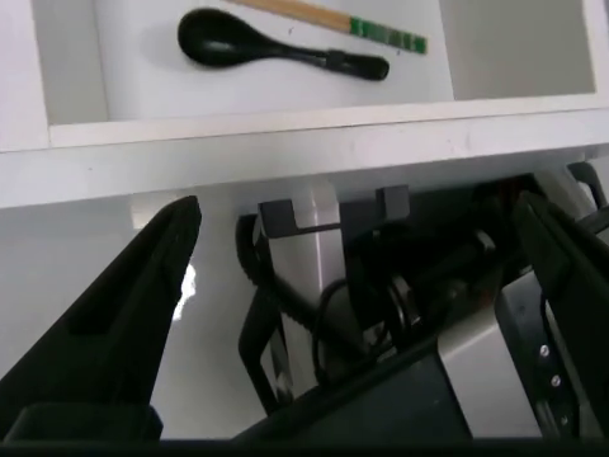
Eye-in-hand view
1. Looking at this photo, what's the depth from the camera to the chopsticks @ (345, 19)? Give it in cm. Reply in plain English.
Relative to the camera, the chopsticks @ (345, 19) sits at a depth of 36 cm.
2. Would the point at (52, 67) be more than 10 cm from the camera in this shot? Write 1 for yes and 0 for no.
1
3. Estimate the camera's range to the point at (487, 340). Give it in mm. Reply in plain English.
Along the camera's viewing axis, the point at (487, 340) is 248 mm out.
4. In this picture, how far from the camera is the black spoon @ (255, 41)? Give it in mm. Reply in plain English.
The black spoon @ (255, 41) appears at a camera distance of 326 mm.
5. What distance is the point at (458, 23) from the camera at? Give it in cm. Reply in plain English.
The camera sees the point at (458, 23) at a depth of 36 cm.
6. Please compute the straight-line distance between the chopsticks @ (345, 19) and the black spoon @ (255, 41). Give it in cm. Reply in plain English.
The distance of the chopsticks @ (345, 19) from the black spoon @ (255, 41) is about 9 cm.
